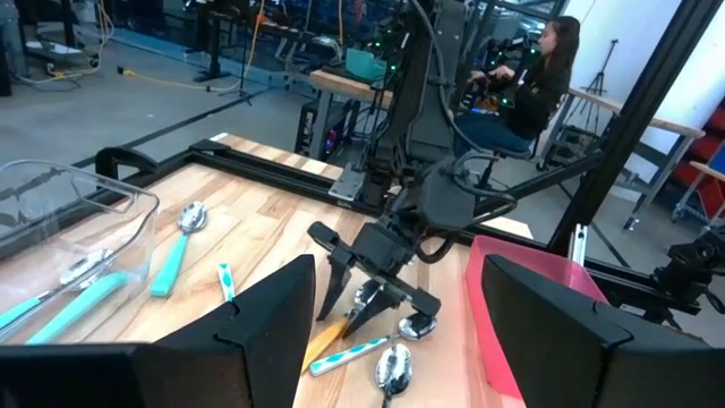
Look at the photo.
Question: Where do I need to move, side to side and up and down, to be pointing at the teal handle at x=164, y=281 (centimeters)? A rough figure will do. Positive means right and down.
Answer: (-25, 17)

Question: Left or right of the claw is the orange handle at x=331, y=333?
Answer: left

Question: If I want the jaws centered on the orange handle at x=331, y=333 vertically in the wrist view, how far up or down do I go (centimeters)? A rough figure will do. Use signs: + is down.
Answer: 23

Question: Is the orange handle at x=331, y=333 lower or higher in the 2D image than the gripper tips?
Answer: lower

